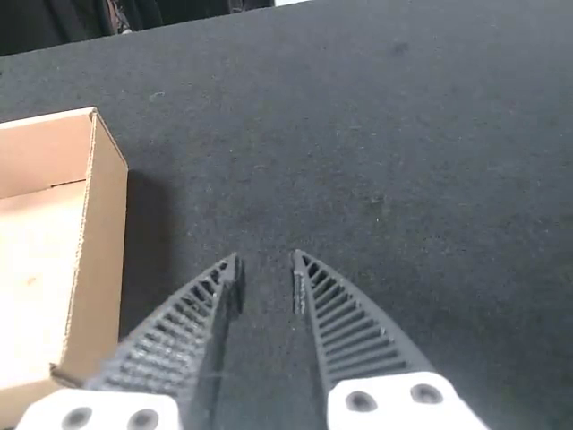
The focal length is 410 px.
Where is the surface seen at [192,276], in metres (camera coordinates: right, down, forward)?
(-0.050, 0.036, 0.226)

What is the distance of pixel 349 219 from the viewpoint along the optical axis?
0.238 m

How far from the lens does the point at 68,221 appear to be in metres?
0.258

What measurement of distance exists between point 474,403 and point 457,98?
20.3cm

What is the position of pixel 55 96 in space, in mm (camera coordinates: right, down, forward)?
(-190, -96, 342)

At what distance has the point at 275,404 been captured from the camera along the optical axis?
0.608 feet

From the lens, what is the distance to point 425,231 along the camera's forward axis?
228 mm

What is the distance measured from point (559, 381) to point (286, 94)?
24.2 cm

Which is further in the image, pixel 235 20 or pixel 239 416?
pixel 235 20

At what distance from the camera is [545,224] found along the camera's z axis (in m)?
0.223

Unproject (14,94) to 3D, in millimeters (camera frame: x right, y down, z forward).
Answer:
(-229, -100, 350)

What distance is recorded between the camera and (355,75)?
0.316 m

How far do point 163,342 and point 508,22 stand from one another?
371 millimetres

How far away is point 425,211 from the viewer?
0.236m

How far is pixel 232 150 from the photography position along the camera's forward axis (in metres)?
0.283

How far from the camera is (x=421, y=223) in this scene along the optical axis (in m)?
0.232

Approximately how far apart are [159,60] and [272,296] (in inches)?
9.77

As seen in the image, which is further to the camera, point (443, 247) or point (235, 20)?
point (235, 20)

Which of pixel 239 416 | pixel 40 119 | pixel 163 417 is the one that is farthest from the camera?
pixel 40 119

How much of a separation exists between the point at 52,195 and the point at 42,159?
26 millimetres

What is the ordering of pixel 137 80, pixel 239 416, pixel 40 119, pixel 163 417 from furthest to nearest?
1. pixel 137 80
2. pixel 40 119
3. pixel 239 416
4. pixel 163 417

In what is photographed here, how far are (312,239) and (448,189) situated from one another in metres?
0.088

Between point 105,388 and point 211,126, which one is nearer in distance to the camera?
point 105,388
